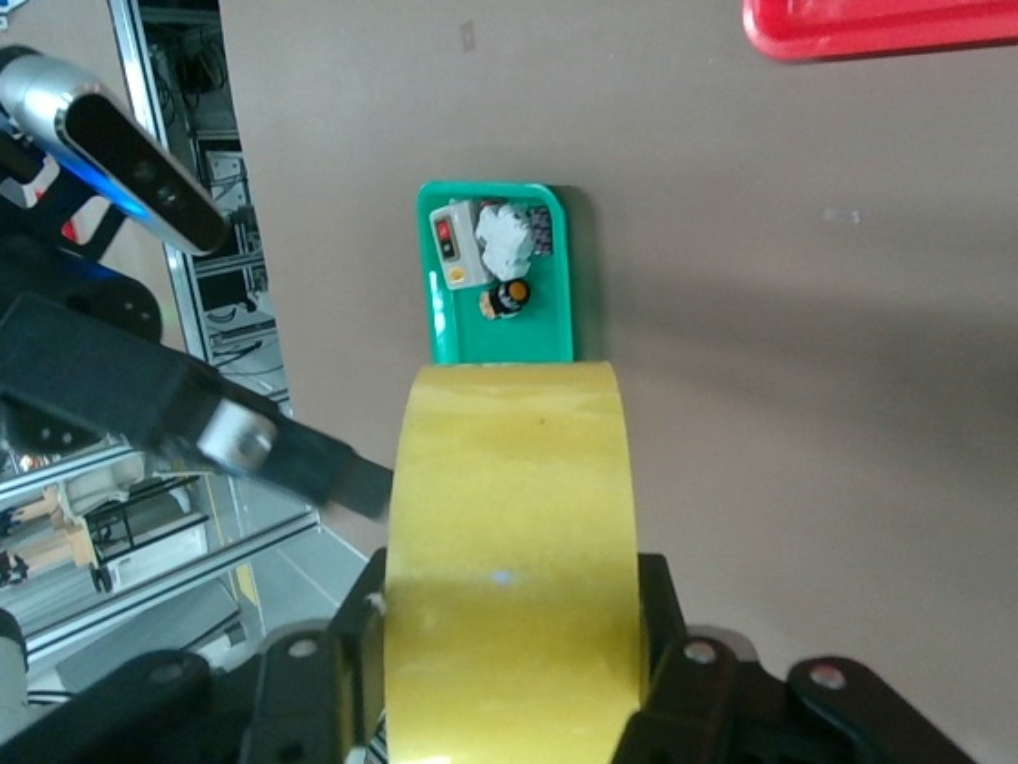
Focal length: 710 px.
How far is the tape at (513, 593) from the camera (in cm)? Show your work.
Physical size ≈ 4.7 cm
Opposite edges: (388, 565), (635, 565)
Size in pixels = 635 - 388 = 247 px
Distance from the camera = focal length · physical size / size in pixels = 710 · 4.7 / 247 = 13.5 cm
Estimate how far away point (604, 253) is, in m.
0.738
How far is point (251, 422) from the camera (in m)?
0.241
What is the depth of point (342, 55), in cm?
99.5
